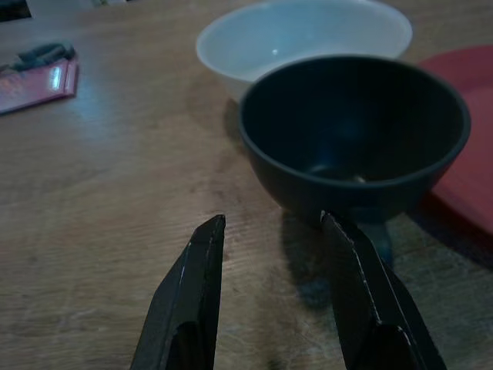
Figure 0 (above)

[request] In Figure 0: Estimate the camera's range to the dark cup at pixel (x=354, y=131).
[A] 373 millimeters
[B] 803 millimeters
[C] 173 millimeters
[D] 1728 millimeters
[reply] C
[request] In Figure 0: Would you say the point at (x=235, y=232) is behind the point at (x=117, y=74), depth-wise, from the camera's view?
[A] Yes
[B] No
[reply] B
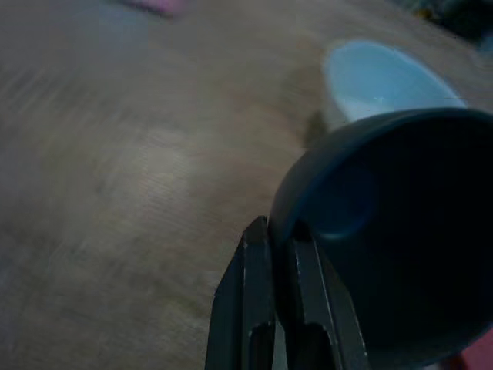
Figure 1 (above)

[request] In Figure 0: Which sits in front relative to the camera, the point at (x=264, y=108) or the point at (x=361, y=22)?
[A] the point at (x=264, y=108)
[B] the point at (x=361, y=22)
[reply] A
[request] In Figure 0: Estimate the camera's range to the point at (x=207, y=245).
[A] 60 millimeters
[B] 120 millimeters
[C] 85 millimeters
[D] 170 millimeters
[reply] C
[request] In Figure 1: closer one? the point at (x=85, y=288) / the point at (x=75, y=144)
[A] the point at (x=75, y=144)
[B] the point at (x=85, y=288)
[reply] B
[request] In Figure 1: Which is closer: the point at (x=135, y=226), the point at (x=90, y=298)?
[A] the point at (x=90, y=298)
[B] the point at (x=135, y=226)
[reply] A
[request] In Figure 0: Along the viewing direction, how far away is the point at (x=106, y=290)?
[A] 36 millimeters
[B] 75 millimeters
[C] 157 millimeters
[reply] C
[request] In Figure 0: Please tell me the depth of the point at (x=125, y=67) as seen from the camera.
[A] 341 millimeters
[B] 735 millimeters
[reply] A
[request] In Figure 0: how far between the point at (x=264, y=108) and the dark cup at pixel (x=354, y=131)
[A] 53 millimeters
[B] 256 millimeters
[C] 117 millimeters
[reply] A
